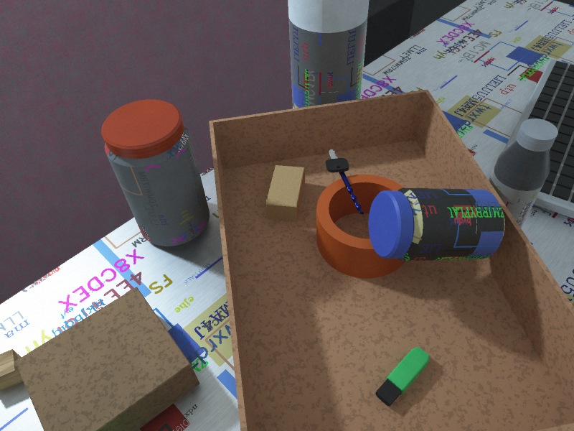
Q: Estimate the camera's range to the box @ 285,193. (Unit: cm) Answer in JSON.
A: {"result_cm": 51}
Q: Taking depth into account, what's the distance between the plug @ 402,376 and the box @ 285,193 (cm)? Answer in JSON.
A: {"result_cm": 22}
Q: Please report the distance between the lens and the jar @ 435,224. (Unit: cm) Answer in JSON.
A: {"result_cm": 37}
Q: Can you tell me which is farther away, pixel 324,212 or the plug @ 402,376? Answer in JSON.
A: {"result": "pixel 324,212"}
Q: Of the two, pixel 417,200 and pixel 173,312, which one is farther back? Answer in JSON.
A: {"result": "pixel 173,312"}
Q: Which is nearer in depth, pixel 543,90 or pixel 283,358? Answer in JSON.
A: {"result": "pixel 283,358"}
